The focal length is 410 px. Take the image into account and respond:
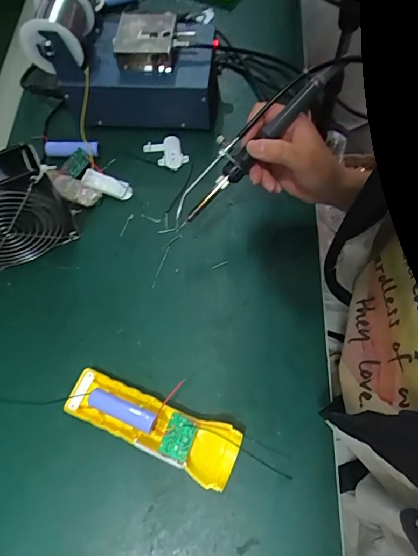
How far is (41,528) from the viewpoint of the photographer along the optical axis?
35.9 centimetres

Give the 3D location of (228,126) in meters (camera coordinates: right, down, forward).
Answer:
(0.025, -0.194, 0.522)

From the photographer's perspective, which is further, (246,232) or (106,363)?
(246,232)

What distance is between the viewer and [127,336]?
1.389 ft

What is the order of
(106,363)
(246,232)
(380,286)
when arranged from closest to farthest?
(380,286) < (106,363) < (246,232)

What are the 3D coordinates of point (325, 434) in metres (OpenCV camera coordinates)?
(0.107, 0.144, 0.375)

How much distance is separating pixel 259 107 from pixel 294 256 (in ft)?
0.522

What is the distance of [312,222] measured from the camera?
1.485ft

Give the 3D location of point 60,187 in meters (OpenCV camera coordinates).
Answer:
(-0.178, -0.109, 0.489)

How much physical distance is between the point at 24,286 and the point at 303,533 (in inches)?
14.48

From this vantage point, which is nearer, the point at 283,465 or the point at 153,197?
the point at 283,465

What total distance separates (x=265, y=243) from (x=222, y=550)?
0.296 metres

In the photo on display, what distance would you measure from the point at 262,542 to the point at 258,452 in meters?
0.070

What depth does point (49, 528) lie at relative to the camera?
1.177 ft

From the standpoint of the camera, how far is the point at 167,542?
13.82 inches

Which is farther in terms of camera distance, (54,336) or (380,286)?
(54,336)

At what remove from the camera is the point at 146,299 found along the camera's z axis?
438 millimetres

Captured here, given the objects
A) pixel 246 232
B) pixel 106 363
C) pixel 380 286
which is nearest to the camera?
pixel 380 286

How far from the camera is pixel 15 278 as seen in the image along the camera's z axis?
1.493ft

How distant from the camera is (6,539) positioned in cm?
35.8

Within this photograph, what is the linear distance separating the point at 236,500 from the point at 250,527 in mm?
23

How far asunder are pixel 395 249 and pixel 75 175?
37.0cm

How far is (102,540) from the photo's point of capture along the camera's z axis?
1.161 feet
